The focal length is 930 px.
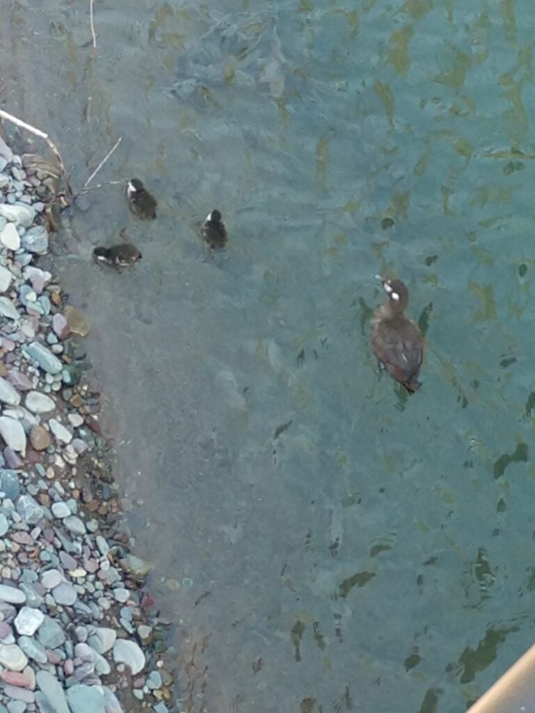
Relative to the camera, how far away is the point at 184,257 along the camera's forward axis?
7.22 m

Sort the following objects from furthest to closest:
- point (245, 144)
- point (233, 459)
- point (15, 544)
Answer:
1. point (245, 144)
2. point (233, 459)
3. point (15, 544)

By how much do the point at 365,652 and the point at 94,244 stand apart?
3622 millimetres

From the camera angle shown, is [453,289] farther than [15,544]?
Yes

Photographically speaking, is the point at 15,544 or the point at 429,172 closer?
the point at 15,544

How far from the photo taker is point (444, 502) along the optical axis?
21.1ft

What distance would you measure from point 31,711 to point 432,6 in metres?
6.64

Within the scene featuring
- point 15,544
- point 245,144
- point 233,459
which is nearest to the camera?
point 15,544

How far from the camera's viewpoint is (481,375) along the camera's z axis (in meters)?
6.81

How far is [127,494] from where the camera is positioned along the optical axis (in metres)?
6.31

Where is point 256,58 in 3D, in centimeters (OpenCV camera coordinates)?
(-9, -258, 801)

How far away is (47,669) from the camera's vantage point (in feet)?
16.5

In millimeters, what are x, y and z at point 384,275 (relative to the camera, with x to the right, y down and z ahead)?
(907, -631, 7191)

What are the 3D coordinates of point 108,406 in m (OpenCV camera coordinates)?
(-1.13, 0.36, 6.57)

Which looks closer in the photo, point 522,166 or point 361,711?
point 361,711

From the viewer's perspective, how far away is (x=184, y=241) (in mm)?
7293

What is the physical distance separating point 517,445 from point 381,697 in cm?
199

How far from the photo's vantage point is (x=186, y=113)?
25.6ft

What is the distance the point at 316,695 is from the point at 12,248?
12.3ft

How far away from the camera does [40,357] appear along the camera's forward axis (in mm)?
6316

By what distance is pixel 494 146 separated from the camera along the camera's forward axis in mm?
7707

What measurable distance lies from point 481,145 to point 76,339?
3691 millimetres

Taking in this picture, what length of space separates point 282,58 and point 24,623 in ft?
17.1
